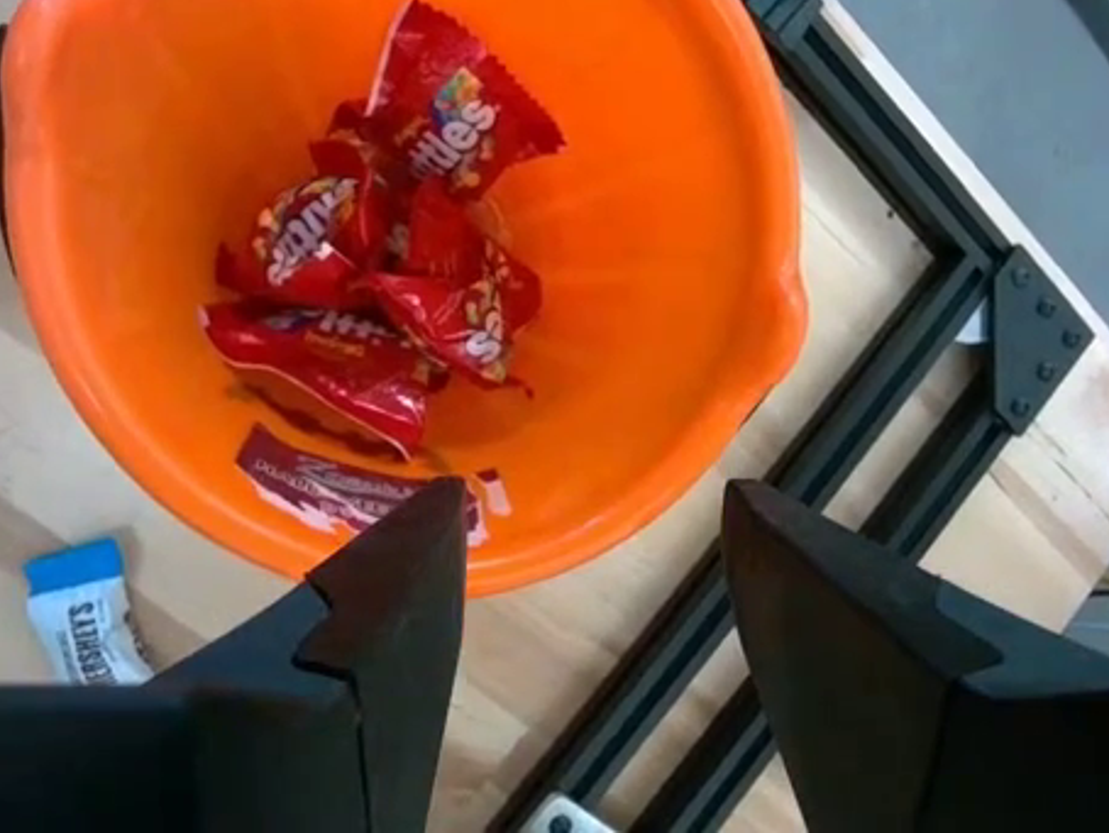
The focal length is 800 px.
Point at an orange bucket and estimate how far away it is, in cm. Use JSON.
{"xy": [743, 174], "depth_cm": 19.3}
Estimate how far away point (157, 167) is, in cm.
19.1
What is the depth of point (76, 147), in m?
0.15
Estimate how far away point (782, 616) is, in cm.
8.9
